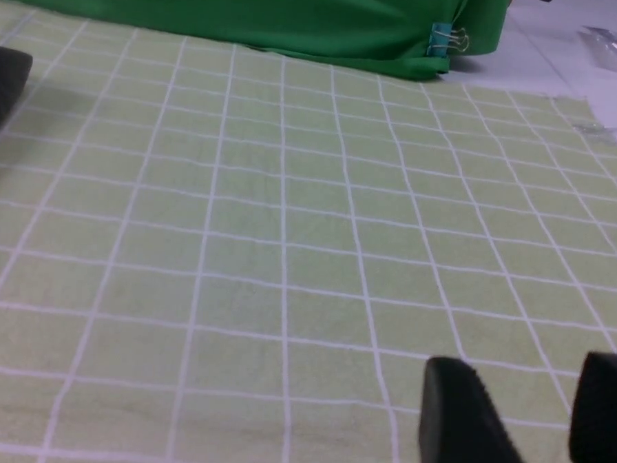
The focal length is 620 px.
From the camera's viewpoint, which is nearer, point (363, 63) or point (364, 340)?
point (364, 340)

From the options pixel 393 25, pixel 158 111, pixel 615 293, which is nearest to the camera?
pixel 615 293

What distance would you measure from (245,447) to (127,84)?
342 millimetres

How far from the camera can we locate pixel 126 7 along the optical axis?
59.6 cm

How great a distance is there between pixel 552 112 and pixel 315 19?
25.2 centimetres

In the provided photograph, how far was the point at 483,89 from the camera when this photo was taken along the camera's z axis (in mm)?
643

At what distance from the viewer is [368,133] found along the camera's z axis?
1.707 feet

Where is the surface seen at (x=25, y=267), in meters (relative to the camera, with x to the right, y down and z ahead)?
(-0.147, 0.019, 0.324)

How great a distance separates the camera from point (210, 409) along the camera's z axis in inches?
10.89

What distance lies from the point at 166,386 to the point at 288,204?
0.556 feet

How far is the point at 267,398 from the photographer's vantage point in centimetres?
28.8

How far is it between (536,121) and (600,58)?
10.75 inches

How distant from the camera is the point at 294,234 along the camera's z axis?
1.288 feet

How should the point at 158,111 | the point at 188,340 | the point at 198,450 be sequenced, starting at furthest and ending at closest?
the point at 158,111 → the point at 188,340 → the point at 198,450

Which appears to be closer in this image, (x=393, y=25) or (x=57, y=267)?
(x=57, y=267)

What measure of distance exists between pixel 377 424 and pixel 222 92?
0.33 m

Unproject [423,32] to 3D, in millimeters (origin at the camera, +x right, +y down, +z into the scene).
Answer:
(111, -194, 613)

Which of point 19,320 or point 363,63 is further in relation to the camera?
point 363,63

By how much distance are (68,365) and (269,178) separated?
8.00 inches

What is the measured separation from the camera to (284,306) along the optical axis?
1.114 ft

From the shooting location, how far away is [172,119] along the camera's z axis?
47.5cm

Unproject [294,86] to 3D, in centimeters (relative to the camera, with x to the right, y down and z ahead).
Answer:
(-1.3, -13.1, 56.5)

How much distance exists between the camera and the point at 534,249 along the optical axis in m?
0.43
